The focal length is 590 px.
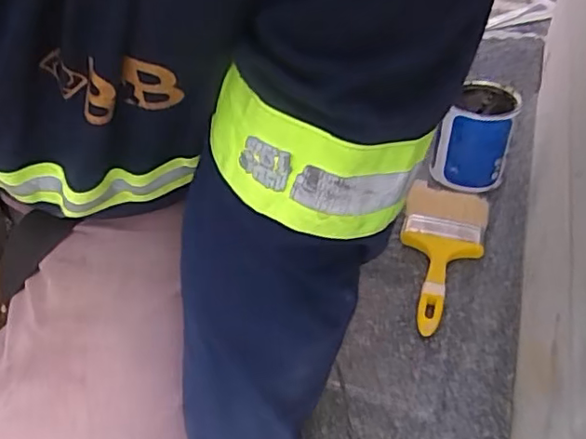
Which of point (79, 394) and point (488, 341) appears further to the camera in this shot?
point (488, 341)

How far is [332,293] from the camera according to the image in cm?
28.7

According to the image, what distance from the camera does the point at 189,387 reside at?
32.6 cm

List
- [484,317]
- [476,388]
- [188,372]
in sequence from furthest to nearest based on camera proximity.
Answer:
[484,317], [476,388], [188,372]

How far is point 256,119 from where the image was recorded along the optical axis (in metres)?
0.222

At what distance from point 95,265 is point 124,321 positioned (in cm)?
5.4

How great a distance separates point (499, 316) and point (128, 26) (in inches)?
21.22

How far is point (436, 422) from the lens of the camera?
53.6 cm

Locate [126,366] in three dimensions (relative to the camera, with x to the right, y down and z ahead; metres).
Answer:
(-0.099, 0.087, 0.346)

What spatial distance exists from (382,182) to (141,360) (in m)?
0.198

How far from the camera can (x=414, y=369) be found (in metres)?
0.582

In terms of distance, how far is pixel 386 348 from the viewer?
603mm

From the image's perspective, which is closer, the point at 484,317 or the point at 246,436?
the point at 246,436

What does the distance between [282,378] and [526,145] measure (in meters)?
0.717

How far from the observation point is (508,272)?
687mm

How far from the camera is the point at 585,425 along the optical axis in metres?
0.314

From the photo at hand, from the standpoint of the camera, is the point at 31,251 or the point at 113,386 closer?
the point at 113,386

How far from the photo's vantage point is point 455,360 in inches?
23.18

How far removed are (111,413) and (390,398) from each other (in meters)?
0.306

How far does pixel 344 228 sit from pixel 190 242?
8.4 cm

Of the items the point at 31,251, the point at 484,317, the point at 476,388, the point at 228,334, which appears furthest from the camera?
the point at 484,317

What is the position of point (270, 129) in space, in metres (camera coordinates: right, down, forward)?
(-0.009, -0.034, 0.221)

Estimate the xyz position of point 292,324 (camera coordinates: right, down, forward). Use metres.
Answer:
(0.000, 0.050, 0.279)
